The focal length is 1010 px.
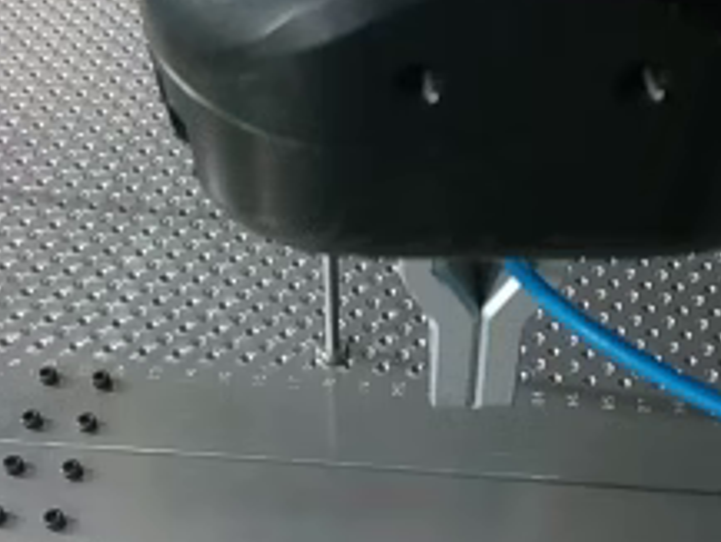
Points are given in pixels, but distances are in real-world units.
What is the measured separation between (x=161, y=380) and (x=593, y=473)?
246 mm

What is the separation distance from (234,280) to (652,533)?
290 millimetres

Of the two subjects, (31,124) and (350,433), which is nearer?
(350,433)

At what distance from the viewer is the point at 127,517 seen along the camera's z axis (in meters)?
0.513

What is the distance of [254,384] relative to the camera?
0.576 m

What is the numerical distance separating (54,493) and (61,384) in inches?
2.87

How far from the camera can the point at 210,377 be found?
0.578m

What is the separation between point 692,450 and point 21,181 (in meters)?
0.466

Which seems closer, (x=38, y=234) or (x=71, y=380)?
(x=71, y=380)

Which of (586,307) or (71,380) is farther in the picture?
(586,307)

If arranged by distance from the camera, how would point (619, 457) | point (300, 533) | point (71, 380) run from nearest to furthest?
1. point (300, 533)
2. point (619, 457)
3. point (71, 380)

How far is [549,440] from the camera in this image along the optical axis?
548 millimetres

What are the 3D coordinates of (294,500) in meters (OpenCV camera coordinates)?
(-0.035, 0.119, 0.521)

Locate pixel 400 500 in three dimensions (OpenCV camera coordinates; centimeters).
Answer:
(2.1, 12.0, 52.1)

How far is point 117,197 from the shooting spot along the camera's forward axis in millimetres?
686

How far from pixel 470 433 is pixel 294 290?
0.487 ft

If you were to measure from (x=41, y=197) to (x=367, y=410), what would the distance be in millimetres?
279

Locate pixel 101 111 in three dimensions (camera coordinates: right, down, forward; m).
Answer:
(-0.189, -0.116, 0.752)

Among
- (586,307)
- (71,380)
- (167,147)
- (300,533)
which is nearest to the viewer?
(300,533)

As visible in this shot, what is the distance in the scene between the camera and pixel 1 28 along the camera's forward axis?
825 millimetres

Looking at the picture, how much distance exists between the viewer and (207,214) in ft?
2.218

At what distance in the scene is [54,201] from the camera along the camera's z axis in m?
0.684

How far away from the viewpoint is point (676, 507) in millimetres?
518
